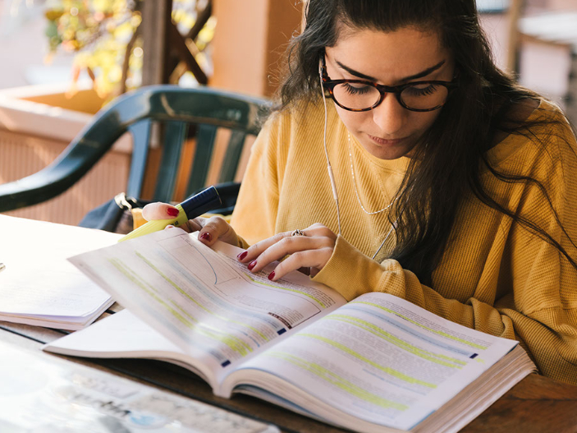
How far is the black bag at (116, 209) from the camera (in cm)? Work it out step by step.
Opposite edges: (81, 220), (236, 197)
Physical span ≈ 27.9 cm
Span in the image = √((236 − 81)² + (220 − 197)²) = 157 px
Focal length ≈ 970 px
Distance = focal length × physical span ÷ span in the image = 970 × 27.9 ÷ 157 = 172.4 cm
